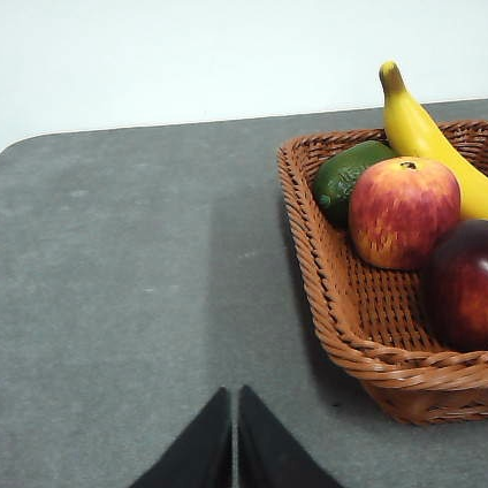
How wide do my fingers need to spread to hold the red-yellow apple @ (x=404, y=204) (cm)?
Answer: around 7 centimetres
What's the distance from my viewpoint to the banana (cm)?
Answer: around 39 centimetres
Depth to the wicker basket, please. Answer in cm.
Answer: around 31 centimetres
